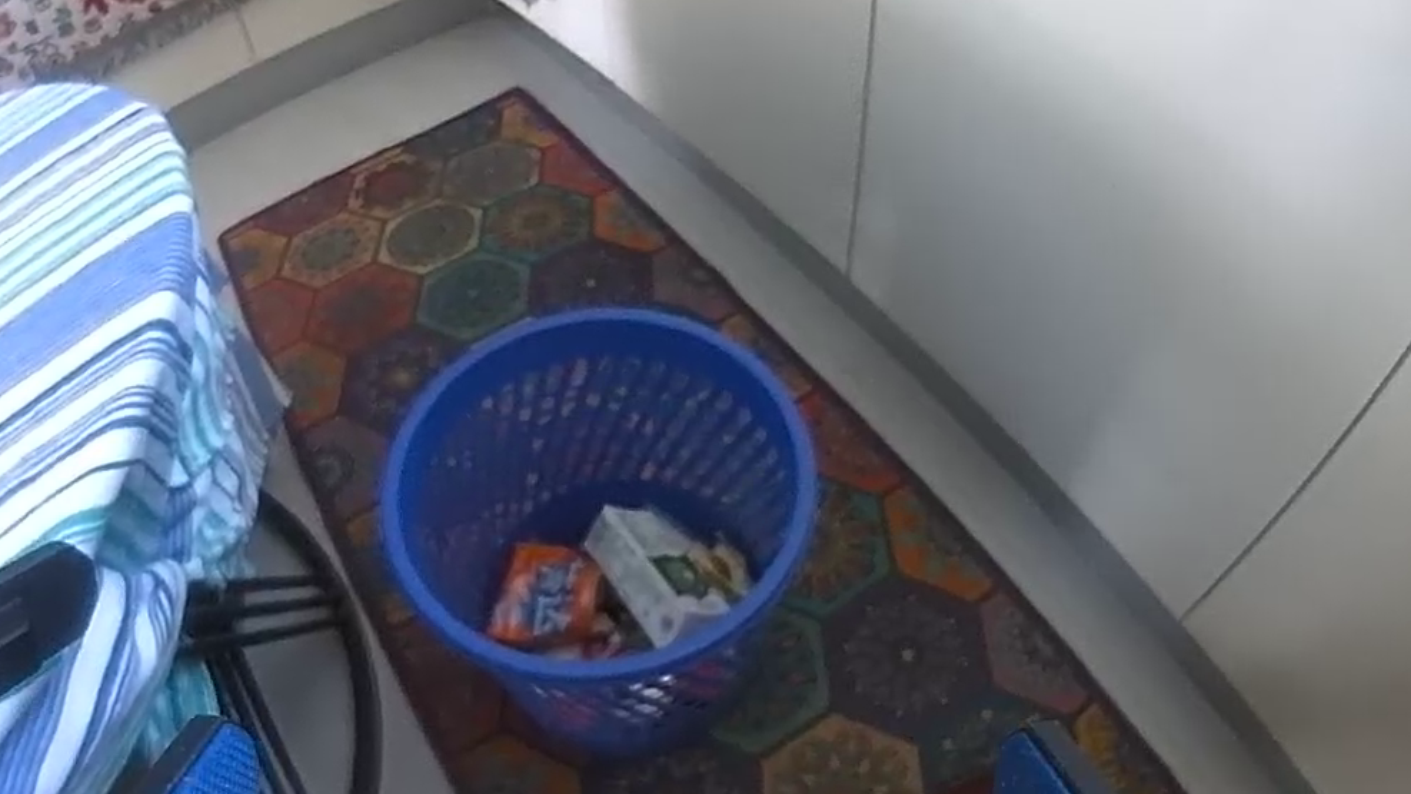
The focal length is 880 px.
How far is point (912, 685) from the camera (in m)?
0.67
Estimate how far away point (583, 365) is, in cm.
56.1
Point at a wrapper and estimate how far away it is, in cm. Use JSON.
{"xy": [543, 595], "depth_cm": 67.4}
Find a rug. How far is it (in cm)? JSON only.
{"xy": [815, 760], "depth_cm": 65.6}
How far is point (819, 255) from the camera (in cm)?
75.8
